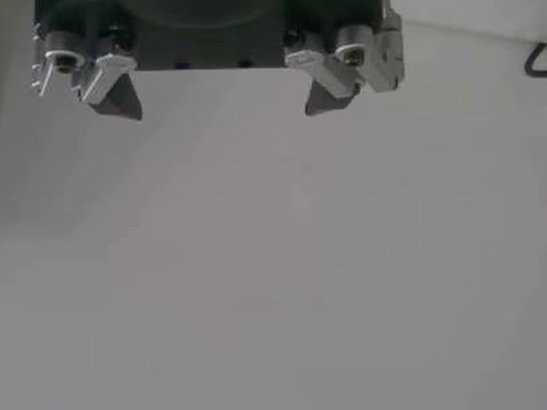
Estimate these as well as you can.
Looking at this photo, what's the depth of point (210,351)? 55.3 centimeters
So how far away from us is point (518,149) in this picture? 49.2 centimeters
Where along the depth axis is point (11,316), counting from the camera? 59.3 centimeters
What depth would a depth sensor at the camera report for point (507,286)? 50.6 centimeters
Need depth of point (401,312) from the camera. 52.2 centimeters
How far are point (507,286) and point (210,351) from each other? 35.1 centimeters
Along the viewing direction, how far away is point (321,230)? 52.9 centimeters
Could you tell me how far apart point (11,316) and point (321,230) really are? 45.0 centimeters
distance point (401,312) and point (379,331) 3.3 centimeters
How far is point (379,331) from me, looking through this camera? 52.5 centimeters
